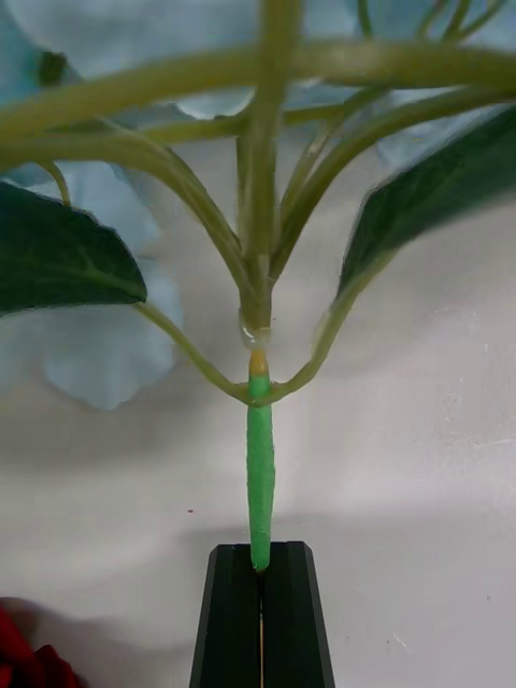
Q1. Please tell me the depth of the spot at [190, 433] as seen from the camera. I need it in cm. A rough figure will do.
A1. 10

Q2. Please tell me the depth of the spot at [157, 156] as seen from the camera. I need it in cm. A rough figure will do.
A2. 8

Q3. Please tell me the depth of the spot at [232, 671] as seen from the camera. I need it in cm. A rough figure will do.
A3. 8

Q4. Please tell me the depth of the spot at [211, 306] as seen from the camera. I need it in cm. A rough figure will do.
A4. 9

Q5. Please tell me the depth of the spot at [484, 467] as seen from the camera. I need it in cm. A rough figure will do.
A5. 11

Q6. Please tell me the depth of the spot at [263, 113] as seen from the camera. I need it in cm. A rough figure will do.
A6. 8

